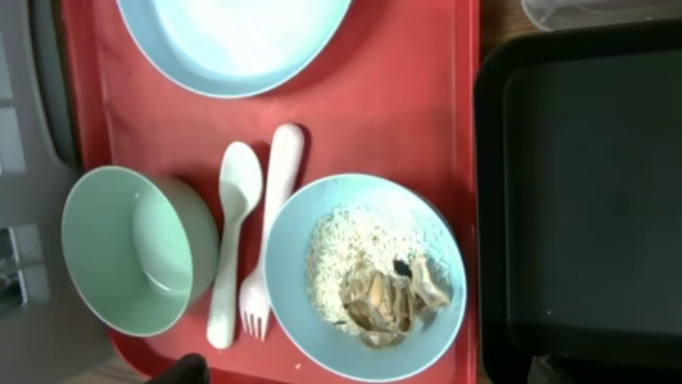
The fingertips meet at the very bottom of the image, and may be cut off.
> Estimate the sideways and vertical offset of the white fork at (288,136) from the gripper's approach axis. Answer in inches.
2.0 in left, 1.0 in down
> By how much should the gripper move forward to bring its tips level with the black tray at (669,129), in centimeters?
16.6 cm
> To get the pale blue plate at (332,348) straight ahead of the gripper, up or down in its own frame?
down
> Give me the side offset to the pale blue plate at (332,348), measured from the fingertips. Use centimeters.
2.2 cm left
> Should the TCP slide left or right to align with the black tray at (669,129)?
right
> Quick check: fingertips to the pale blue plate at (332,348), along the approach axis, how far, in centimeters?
16.5 cm
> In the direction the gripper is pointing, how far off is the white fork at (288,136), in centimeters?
23.3 cm
